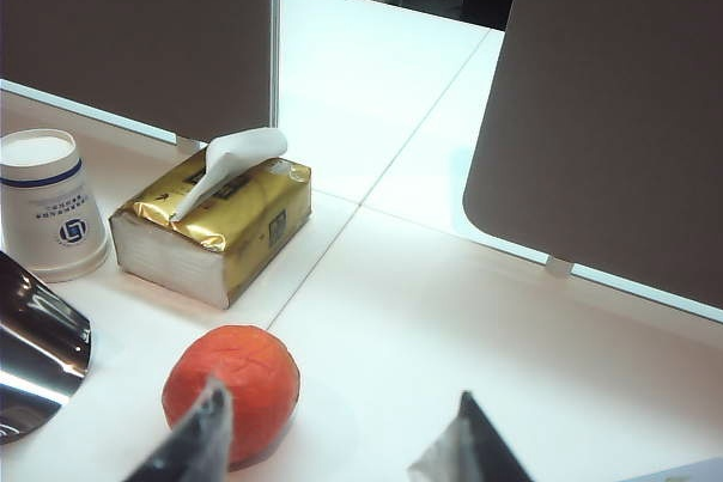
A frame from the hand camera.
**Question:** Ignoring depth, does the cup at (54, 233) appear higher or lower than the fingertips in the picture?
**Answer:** higher

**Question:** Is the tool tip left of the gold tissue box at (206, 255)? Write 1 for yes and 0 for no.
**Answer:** 0

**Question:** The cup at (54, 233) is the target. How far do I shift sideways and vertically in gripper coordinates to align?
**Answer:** 23.9 centimetres to the left, 13.6 centimetres down

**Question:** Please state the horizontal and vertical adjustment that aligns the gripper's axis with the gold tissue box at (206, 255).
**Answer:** 12.7 centimetres to the left, 14.6 centimetres down

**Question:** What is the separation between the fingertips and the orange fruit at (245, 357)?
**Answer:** 21.9 centimetres

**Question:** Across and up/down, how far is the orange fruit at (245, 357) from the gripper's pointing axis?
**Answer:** 7.2 centimetres to the left, 14.0 centimetres down

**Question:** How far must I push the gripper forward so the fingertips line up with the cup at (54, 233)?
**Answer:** 26.6 centimetres

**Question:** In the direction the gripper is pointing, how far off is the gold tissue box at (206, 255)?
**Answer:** 25.4 centimetres

